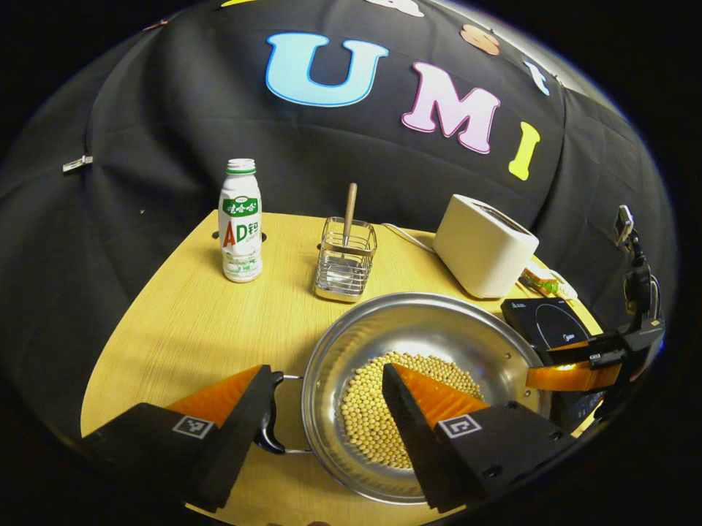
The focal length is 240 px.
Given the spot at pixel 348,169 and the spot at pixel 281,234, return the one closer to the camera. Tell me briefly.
Should be the spot at pixel 281,234.
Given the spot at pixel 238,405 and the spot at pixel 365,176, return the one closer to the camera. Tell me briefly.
Should be the spot at pixel 238,405.
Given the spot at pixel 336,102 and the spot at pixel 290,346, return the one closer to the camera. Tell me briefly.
Should be the spot at pixel 290,346.
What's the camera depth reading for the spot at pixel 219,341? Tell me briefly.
The camera is 0.227 metres from the spot at pixel 219,341.
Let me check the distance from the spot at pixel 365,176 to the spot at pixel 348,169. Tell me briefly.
Roughly 0.055 metres.
